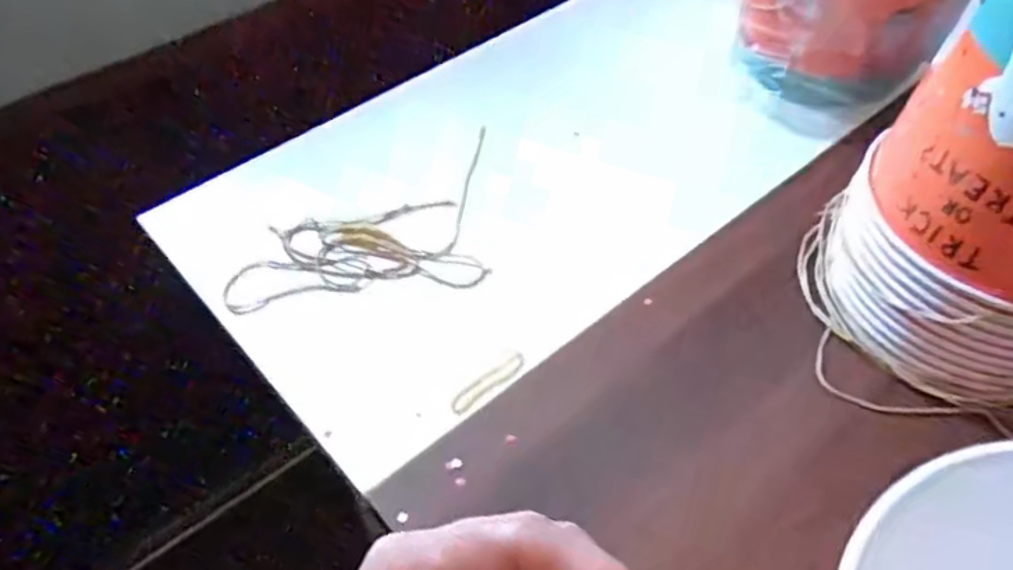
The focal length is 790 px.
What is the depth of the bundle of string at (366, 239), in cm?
54.6
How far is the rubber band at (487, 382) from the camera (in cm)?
45.8
